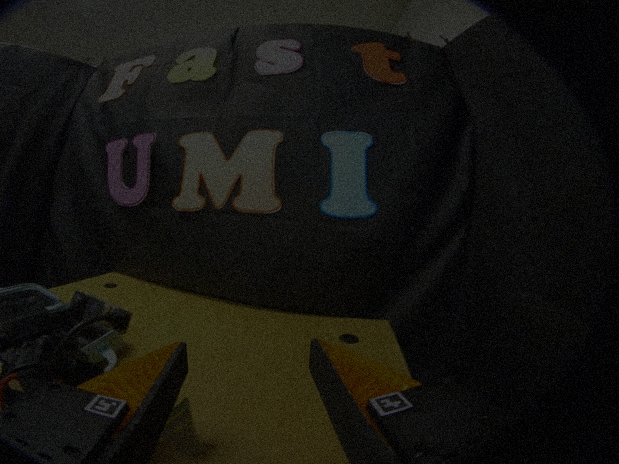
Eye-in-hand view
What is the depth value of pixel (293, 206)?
approximately 721 mm
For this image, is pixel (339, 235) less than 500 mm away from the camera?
nope
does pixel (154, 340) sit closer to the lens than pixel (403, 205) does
yep
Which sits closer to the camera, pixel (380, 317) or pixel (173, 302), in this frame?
pixel (173, 302)
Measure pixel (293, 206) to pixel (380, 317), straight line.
approximately 516 mm
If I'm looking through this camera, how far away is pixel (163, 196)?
approximately 683 mm
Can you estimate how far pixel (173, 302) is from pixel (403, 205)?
approximately 789 mm
